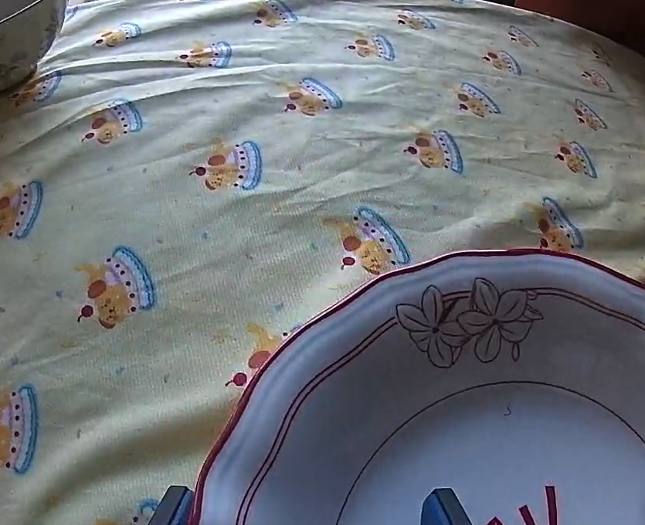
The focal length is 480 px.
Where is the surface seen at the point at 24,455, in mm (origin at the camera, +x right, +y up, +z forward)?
(-118, -69, 148)

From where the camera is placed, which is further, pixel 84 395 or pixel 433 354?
pixel 84 395

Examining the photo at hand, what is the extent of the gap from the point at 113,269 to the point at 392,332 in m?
0.135

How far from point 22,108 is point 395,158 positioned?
236 millimetres

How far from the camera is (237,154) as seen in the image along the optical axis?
0.809ft

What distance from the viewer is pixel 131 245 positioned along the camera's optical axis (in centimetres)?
20.6

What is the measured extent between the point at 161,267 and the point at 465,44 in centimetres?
31.3

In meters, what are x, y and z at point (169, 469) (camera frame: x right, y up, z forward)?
(-0.056, -0.073, 0.154)

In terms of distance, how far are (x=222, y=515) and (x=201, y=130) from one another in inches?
8.39

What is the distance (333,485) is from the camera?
0.358 feet

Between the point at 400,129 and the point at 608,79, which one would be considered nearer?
the point at 400,129

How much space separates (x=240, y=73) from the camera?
0.941 ft

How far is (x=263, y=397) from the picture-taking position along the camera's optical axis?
107 millimetres

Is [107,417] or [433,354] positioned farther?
[107,417]

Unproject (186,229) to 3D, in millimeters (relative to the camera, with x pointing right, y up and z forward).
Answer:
(-62, 17, 215)

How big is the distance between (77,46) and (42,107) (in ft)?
0.250

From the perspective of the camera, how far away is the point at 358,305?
12.2cm

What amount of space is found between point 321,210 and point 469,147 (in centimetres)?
11.4

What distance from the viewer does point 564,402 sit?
4.98 inches

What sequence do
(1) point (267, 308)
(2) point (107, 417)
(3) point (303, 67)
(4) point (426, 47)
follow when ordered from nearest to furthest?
(2) point (107, 417)
(1) point (267, 308)
(3) point (303, 67)
(4) point (426, 47)

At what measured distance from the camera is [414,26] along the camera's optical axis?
363 millimetres

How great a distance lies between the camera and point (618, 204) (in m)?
0.281

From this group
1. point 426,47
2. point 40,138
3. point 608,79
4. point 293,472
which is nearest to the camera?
point 293,472
